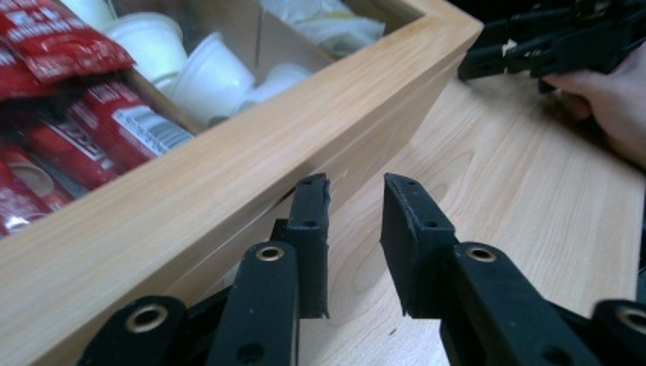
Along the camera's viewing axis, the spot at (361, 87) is 11.7 cm out.
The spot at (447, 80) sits 19.1 cm from the camera.
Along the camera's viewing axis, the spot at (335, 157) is 9.8 cm out.
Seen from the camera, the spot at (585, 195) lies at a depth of 25.7 cm.
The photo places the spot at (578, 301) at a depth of 19.6 cm.
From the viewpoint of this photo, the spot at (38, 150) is 10.6 cm away.
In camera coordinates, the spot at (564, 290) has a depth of 19.8 cm.
